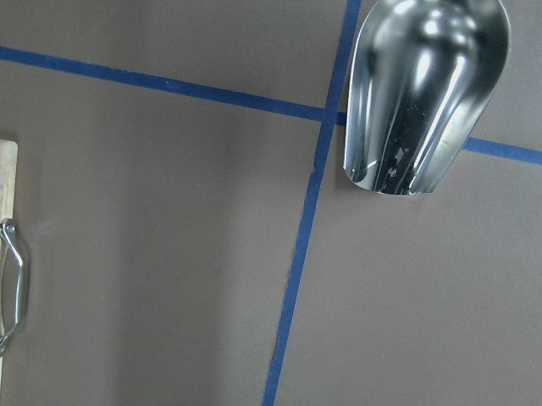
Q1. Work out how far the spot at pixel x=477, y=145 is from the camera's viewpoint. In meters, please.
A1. About 0.296 meters.

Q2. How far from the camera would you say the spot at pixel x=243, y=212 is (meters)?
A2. About 0.311 meters.

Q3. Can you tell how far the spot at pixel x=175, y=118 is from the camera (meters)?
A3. About 0.303 meters.

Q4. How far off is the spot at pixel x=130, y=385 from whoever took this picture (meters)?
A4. About 0.334 meters.

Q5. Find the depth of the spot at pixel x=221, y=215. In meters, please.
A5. About 0.311 meters.

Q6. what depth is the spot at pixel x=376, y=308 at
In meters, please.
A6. About 0.316 meters.

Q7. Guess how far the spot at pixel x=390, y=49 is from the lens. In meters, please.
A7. About 0.263 meters.

